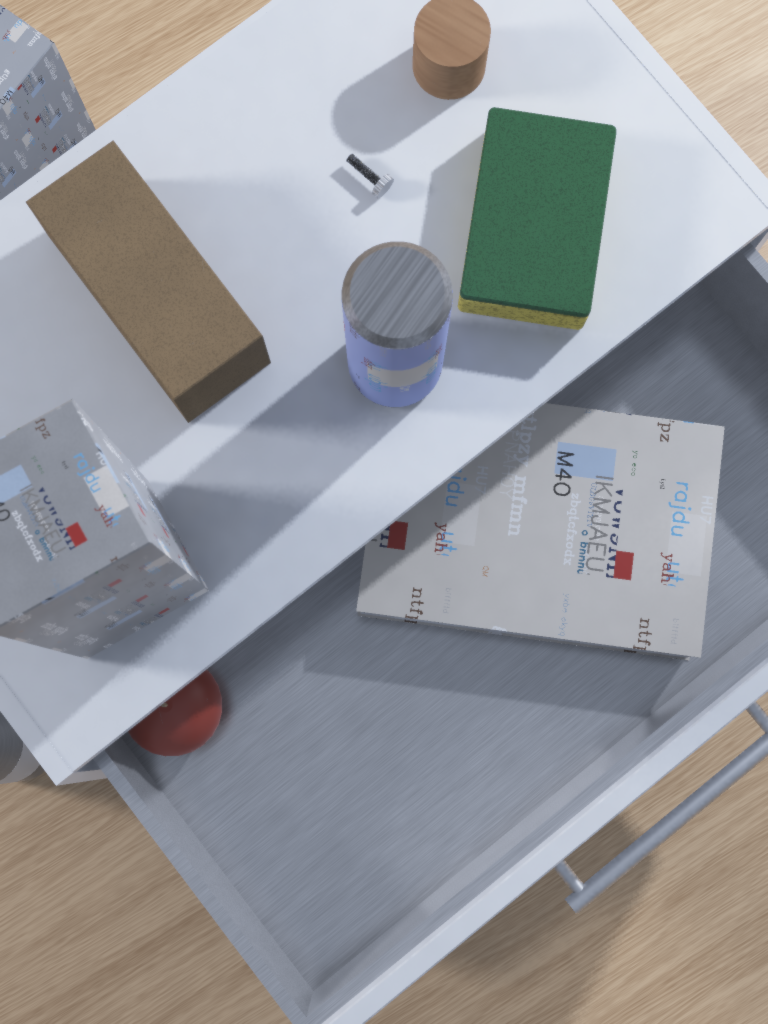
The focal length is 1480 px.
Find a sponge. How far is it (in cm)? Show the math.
Pixel: (537, 218)
Endpoints: (522, 320), (553, 116)
Size in pixels = sqrt((553 - 522)^2 + (320 - 116)^2) = 206 px
Actual size: about 11.4 cm
Depth = focal length * actual size / size in pixels = 1480 * 11.4 / 206 = 81.9 cm
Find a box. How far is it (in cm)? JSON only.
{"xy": [83, 539], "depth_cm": 61.2}
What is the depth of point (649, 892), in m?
1.15
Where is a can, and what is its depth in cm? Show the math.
Pixel: (396, 322)
Endpoints: (344, 324), (448, 324)
Size in pixels = 448 - 344 = 104 px
Actual size: about 4.9 cm
Depth = focal length * actual size / size in pixels = 1480 * 4.9 / 104 = 69.7 cm
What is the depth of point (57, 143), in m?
1.06
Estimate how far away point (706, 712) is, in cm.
81.9
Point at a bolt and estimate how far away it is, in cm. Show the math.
Pixel: (371, 176)
Endpoints: (351, 153), (387, 190)
Size in pixels = sqrt((387 - 351)^2 + (190 - 153)^2) = 52 px
Actual size: about 3.0 cm
Depth = focal length * actual size / size in pixels = 1480 * 3.0 / 52 = 85.4 cm
